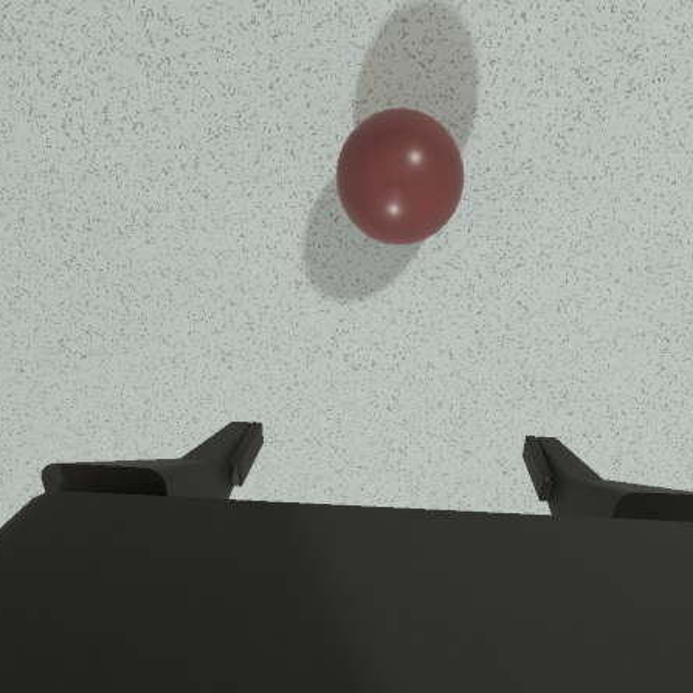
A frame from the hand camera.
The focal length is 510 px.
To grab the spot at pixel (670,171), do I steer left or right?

Right

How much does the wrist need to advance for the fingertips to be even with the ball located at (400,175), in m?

0.109 meters

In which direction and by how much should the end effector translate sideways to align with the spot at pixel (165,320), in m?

Left: 0.134 meters

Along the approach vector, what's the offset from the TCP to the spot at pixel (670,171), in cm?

16.5 centimeters

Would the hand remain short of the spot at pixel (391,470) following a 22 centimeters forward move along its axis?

No

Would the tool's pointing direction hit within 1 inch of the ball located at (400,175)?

No

